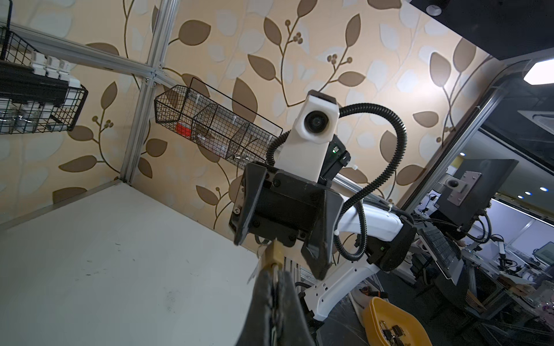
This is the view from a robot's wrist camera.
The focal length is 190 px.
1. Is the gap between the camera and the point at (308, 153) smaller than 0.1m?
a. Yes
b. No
b
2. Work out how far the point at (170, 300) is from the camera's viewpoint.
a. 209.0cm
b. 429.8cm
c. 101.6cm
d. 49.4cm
d
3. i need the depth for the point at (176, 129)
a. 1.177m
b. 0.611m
b
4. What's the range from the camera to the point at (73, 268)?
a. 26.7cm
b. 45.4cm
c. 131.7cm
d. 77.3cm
b
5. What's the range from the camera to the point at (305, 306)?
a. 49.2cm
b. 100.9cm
a
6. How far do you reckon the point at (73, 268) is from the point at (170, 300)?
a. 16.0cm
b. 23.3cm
b
